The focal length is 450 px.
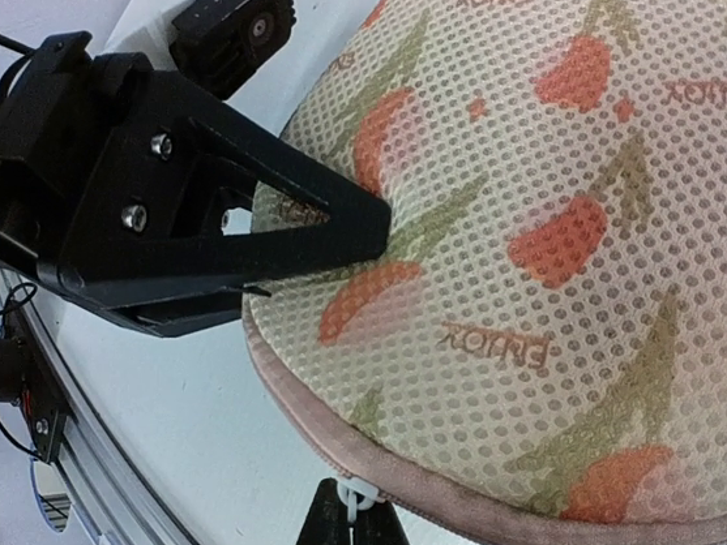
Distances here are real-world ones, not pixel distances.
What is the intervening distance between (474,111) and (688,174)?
0.060 metres

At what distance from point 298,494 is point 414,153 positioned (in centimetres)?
16.6

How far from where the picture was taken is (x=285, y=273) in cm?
11.1

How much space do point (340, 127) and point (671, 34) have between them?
10.4 centimetres

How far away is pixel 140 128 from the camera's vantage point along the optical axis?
4.20 inches

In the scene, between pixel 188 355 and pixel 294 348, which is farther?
pixel 188 355

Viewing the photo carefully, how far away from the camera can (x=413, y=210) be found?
118 mm

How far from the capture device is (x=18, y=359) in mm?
324

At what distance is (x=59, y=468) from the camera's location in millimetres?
298

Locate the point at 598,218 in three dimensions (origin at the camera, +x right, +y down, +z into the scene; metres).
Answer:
(0.055, -0.013, 0.095)

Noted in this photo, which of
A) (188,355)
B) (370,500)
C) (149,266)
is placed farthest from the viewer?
(188,355)

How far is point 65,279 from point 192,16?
0.357ft

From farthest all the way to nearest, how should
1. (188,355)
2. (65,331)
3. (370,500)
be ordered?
(65,331)
(188,355)
(370,500)

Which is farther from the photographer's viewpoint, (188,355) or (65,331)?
(65,331)

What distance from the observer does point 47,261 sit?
9.4cm

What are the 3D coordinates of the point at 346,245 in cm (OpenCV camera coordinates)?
(-0.4, -0.7, 11.5)

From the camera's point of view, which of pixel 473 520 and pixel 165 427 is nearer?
pixel 473 520

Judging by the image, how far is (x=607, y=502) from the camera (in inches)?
2.98

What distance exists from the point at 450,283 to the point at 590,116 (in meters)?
0.058

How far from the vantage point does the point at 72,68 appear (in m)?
0.097

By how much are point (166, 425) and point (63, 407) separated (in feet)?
0.423

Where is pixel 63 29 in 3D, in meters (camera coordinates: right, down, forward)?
(-0.346, -0.284, 0.385)

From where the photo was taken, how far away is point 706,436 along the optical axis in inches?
2.71
